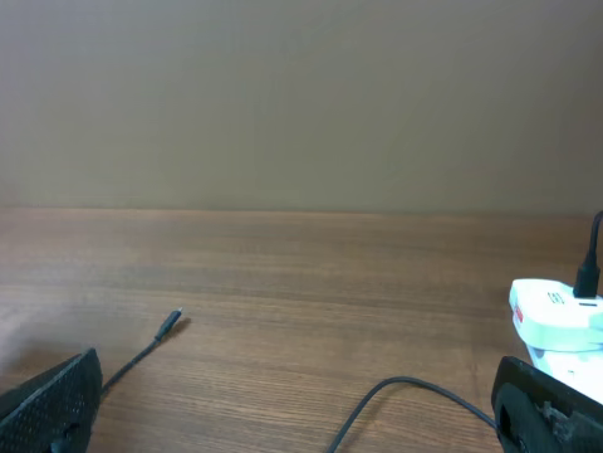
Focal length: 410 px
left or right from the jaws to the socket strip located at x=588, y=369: right
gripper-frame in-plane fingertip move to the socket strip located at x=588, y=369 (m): right: 0.208, down: 0.143
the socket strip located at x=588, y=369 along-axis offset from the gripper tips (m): 0.151
